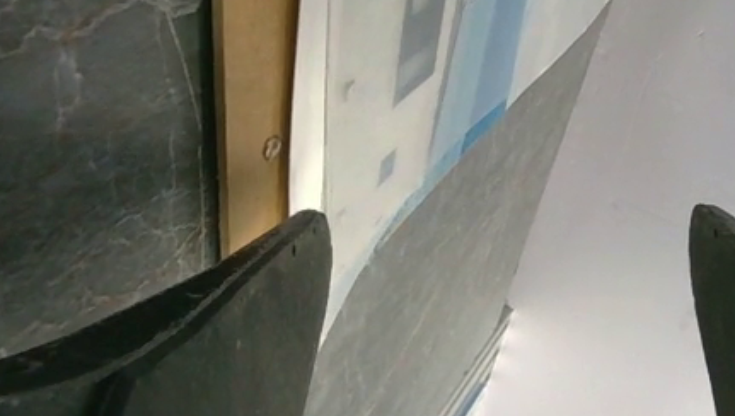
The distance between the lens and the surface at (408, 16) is 18.1 centimetres.
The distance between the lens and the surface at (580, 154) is 52.4 centimetres.
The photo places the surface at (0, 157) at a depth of 10.5 centimetres.
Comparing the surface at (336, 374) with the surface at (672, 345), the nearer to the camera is the surface at (336, 374).
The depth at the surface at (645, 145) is 50.0 centimetres.
